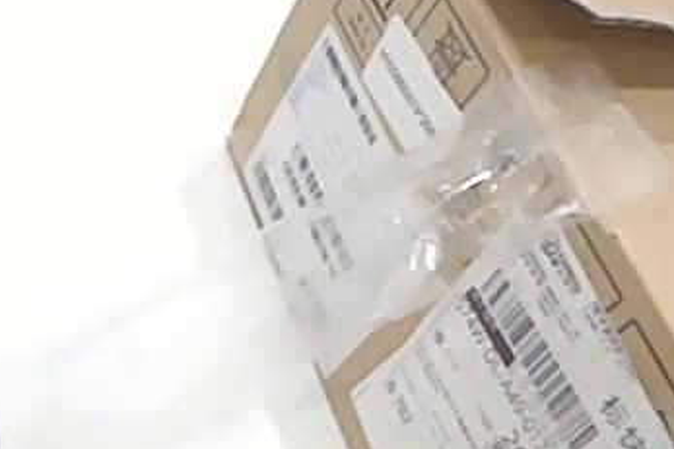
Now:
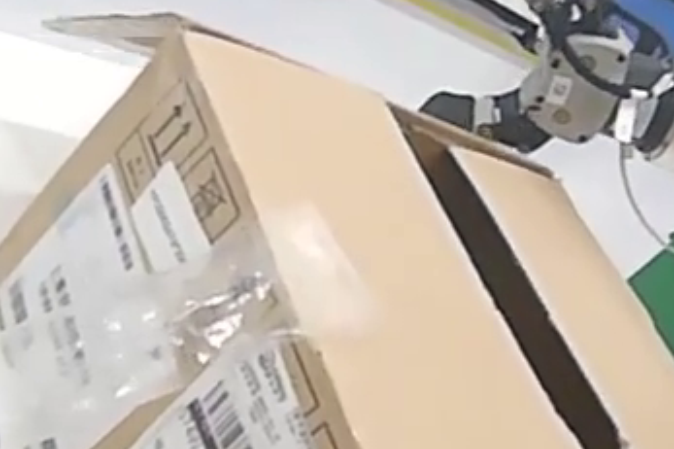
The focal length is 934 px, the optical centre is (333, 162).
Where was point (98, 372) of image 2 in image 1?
[360, 256]
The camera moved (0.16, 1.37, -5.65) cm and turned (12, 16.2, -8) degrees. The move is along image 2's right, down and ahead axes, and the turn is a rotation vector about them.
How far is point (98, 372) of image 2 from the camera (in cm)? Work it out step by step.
In image 1: (360, 256)
Lens distortion: small
With the camera's turn undone = (360, 256) rotated by (-12, -16.2, 8) degrees = (56, 452)
Parallax in y = 452 - 372 = 80 px
Pixels from centre = 452 - 162 = 290 px
Depth = (focal length × move down - pixels from centre × move ahead) / parallax = (934 × 1.37 - 290 × (-5.65)) / 80 = (1279.58 - (-1638.5)) / 80 = 2918.08 / 80 = 36.5 cm
